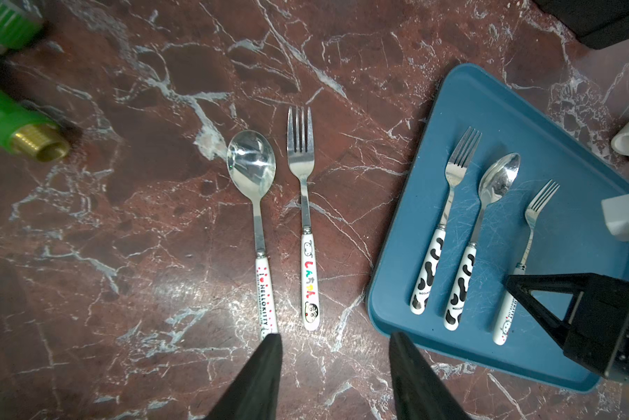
Forward gap along the approach axis between gripper tips and the red-dotted spoon? No need to be exact. Tell me briefly. 12 centimeters ahead.
does the cartoon-handled fork fall within 6 centimeters of gripper tips no
In the tool frame, what is the left/right and up/down move toward the red-dotted spoon? No need to be exact. Tell me briefly. 7 centimeters to the left and 1 centimeter up, roughly.
